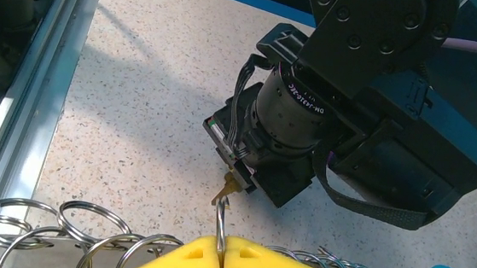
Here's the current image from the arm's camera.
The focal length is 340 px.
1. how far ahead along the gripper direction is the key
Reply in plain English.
About 23.0 centimeters along the axis.
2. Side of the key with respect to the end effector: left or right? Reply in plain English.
The key? right.
